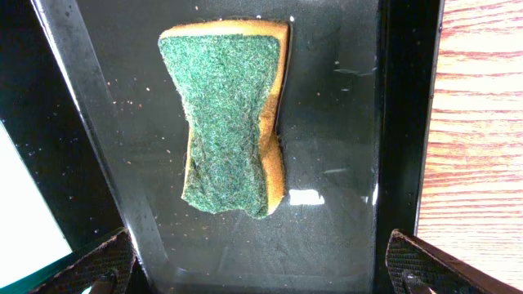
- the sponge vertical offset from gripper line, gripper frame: Up: 2.4 inches.
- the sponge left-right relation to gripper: Left.
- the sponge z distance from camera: 4.2 inches.
